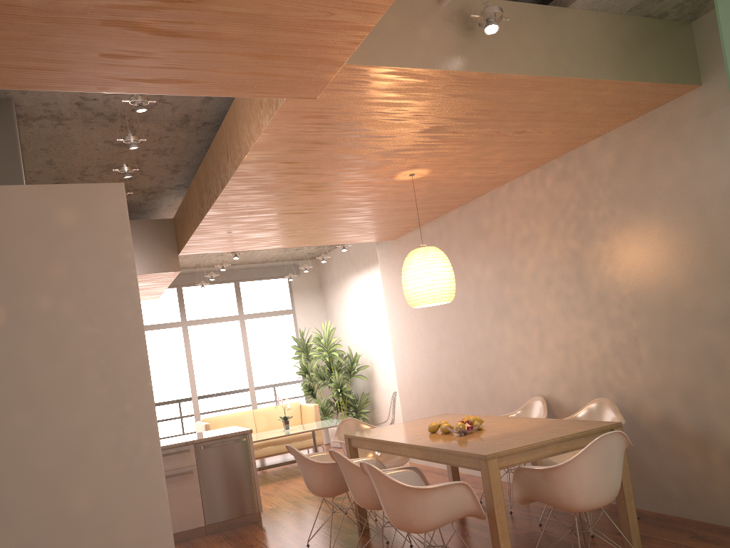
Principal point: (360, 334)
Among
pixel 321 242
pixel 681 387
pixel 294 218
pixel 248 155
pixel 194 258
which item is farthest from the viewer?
pixel 194 258

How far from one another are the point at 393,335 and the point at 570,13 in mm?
4953

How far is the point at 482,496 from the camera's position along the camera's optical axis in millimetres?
5580

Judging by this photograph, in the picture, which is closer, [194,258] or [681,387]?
[681,387]

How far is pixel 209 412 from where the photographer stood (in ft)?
36.2

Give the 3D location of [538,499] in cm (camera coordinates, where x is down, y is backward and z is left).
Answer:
(95, -364, -103)

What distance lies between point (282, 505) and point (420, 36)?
197 inches

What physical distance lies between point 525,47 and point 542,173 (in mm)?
2018

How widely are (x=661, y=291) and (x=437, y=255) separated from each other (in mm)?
1579

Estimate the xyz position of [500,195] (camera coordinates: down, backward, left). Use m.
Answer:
(-1.28, -5.78, -1.29)

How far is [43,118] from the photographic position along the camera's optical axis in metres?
4.34

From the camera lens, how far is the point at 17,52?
6.83 ft

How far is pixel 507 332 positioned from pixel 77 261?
4311 millimetres

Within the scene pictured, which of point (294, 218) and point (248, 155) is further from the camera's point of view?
point (294, 218)

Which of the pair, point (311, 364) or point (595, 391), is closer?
point (595, 391)

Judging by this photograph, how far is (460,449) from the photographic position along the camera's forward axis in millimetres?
3788

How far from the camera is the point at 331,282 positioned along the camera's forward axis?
38.1 ft

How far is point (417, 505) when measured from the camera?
344cm

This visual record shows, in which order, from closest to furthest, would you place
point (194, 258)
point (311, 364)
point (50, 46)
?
point (50, 46), point (194, 258), point (311, 364)

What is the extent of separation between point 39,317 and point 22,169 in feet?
7.02

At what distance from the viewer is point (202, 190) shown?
17.2 ft

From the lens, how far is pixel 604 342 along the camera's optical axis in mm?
4866

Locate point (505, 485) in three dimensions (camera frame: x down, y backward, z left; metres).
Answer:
(1.46, -6.10, -1.40)
